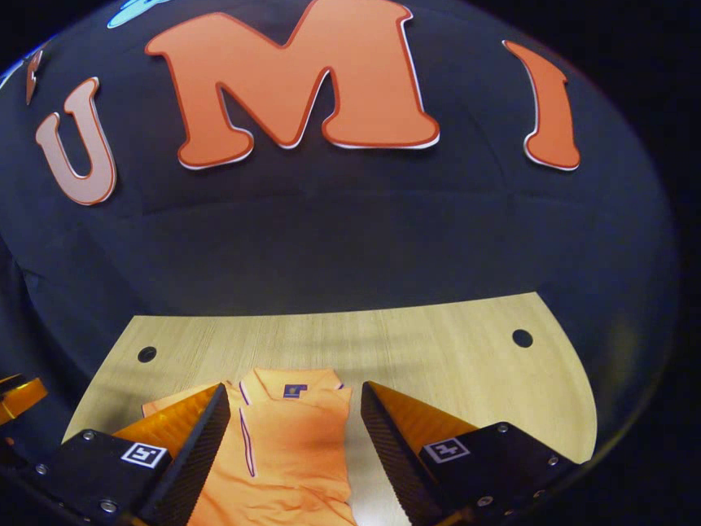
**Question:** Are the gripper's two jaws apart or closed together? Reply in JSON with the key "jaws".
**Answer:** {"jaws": "apart"}

**Question:** How far is the wooden table located at column 449, row 356 from the orange polo shirt located at column 286, row 469 in inches?
**Answer:** Approximately 14.1 inches

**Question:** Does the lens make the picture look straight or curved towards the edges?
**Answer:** It looks curved, with a strong fisheye distortion and dark corners.

**Question:** How far away does the orange polo shirt located at column 286, row 469 sit from the point where this was shot in inches?
**Answer:** Approximately 10.0 inches

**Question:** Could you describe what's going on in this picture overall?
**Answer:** A gripper's two jaws reach in from the bottom of a wide-angle view, over a light wooden table with an orange collared shirt on it. Behind the table hangs a dark cloth backdrop decorated with large letters, including a U, an M and an I.

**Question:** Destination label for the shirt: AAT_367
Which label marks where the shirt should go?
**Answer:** AAT_367

